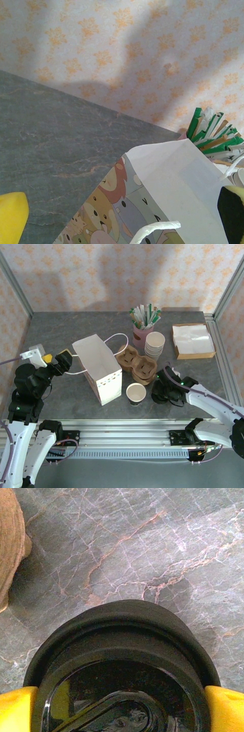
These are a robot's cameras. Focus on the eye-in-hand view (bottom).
Q1. How far above or below the gripper's pointing line does the takeout coffee seen at x=119, y=667 sit in the in-hand camera?
A1. 0.020 metres up.

